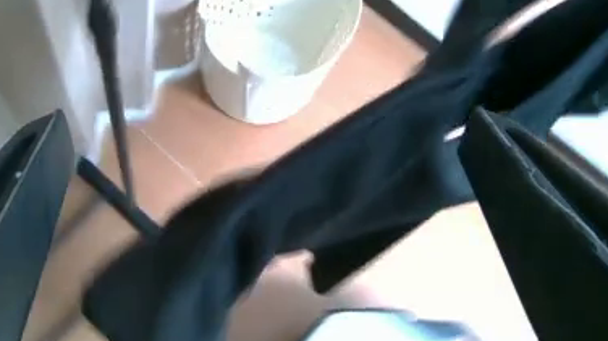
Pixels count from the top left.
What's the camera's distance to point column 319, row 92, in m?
Maybe 1.55 m.
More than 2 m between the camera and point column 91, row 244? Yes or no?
no
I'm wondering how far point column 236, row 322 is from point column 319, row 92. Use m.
Around 0.69 m, point to point.
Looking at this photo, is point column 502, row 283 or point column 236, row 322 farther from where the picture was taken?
Point column 502, row 283 is farther.
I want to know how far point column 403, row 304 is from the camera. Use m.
Around 1.38 m.
